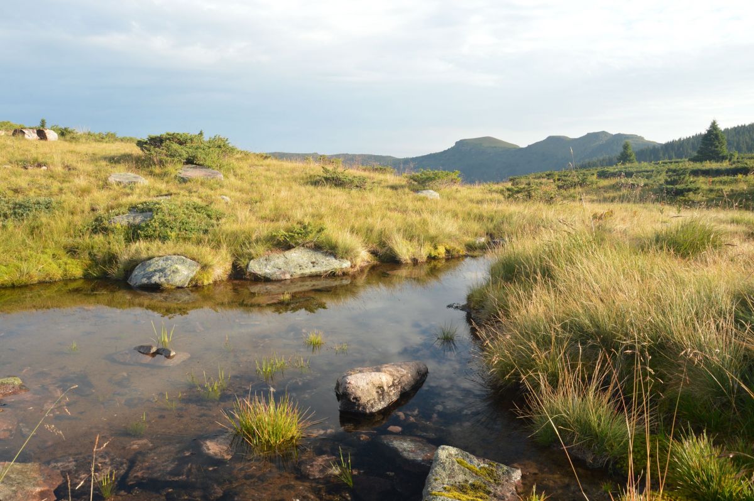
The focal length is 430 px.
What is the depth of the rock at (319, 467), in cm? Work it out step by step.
Edges: (300, 470), (336, 464)
Actual size ≈ 30.6 cm
Apparent size = √((336 - 300)² + (470 - 464)²) = 36 px
Distance from the camera = focal length · actual size / apparent size = 430 · 30.6 / 36 = 365.5 cm
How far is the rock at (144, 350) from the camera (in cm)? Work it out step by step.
Edges: (133, 349), (156, 350)
Actual size ≈ 30.8 cm
Apparent size = √((156 - 133)² + (350 - 349)²) = 23 px
Distance from the camera = focal length · actual size / apparent size = 430 · 30.8 / 23 = 575.8 cm
